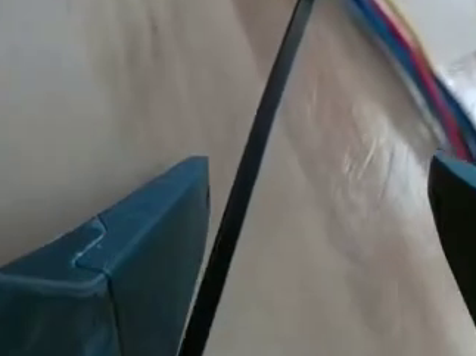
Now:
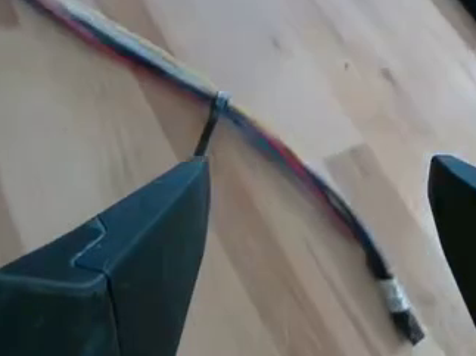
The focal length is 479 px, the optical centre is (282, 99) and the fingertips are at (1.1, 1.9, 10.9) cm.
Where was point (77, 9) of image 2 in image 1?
out of view
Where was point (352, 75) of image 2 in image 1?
out of view
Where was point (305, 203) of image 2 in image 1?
[420, 123]
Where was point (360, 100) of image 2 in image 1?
out of view
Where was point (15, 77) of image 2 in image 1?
out of view
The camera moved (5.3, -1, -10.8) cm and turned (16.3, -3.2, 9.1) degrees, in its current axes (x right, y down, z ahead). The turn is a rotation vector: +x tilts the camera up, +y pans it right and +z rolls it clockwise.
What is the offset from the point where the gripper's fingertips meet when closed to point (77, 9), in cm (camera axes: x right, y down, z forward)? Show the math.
Same point in image 1: out of view, so can't triangulate
Depth by eye ~ 26.8 cm
Right of the camera = (x - centre x) * depth / focal length = (77 - 282) * 26.8 / 479 = -11.5 cm
Down from the camera = (y - centre y) * depth / focal length = (9 - 99) * 26.8 / 479 = -5.0 cm
Offset = (right, down, depth) - fingertips = (-11.5, -5.0, 26.8) - (1.1, 1.9, 10.9) = (-12.6, -6.9, 15.9) cm
Between the fingers? no
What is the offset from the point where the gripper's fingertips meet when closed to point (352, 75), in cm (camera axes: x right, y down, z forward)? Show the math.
Same point in image 1: out of view, so can't triangulate
Depth by eye ~ 36.0 cm
Right of the camera = (x - centre x) * depth / focal length = (352 - 282) * 36.0 / 479 = 5.3 cm
Down from the camera = (y - centre y) * depth / focal length = (75 - 99) * 36.0 / 479 = -1.8 cm
Offset = (right, down, depth) - fingertips = (5.3, -1.8, 36.0) - (1.1, 1.9, 10.9) = (4.2, -3.7, 25.1) cm
Between the fingers? no
